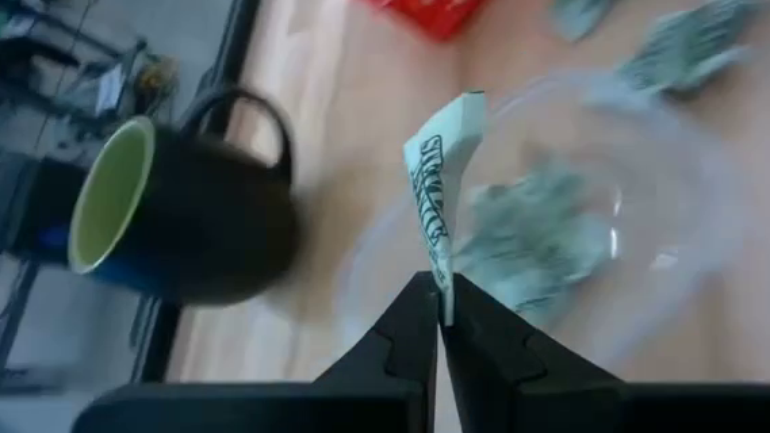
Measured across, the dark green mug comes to 120 millimetres.
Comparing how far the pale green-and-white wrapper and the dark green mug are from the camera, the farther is the dark green mug.
